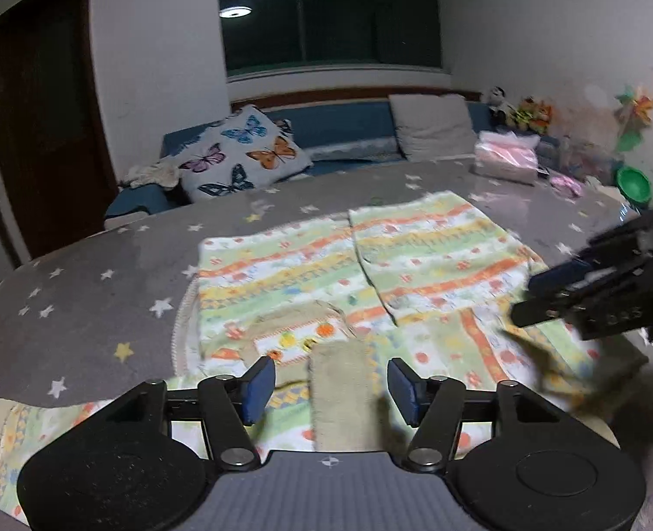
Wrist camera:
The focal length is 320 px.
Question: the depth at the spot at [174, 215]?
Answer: Approximately 47.7 centimeters.

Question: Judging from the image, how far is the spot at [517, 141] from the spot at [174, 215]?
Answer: Approximately 62.0 centimeters.

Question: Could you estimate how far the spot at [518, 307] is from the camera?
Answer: Approximately 18.3 centimeters.

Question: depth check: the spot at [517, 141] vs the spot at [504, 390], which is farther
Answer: The spot at [517, 141].

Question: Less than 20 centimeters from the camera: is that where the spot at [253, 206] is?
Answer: No.

